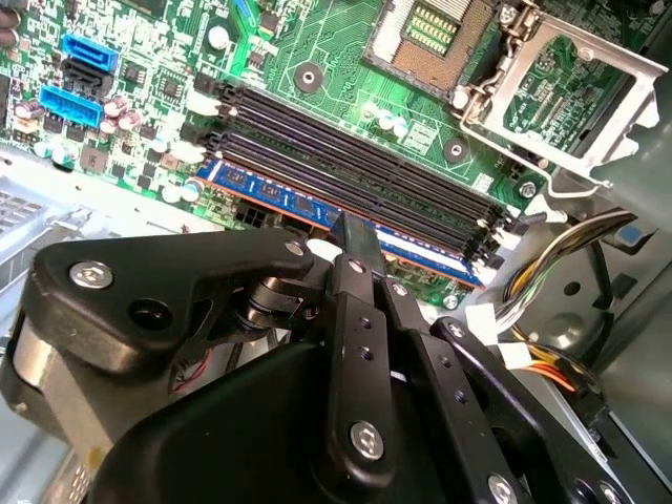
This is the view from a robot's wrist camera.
From the lens, the point at [175, 167] is about 0.19 m away.
The distance from the camera to the point at [555, 442] minus the distance to the point at [39, 277] comes out to 0.03 m.
The distance from the camera to the point at [227, 358] exceeds that to the point at [371, 97] by 0.08 m.
The camera's distance to the point at [293, 478] comes out to 0.06 m.
From where the picture was taken, the point at [517, 54] is about 0.17 m away.
